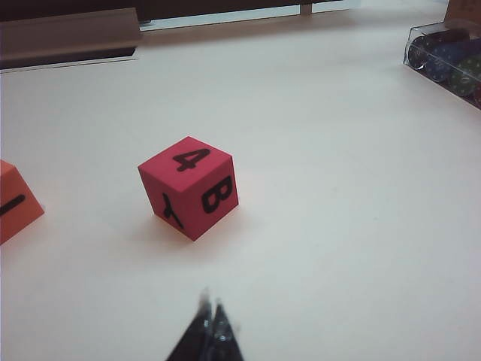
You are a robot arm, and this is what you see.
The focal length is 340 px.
- In the camera view, does sliding the orange block @ 20,208 toward the red block @ 188,180 mean moving it left or right?
- Right.
- After a quarter turn counterclockwise, is the red block @ 188,180 below or above the orange block @ 20,208?
- Above.
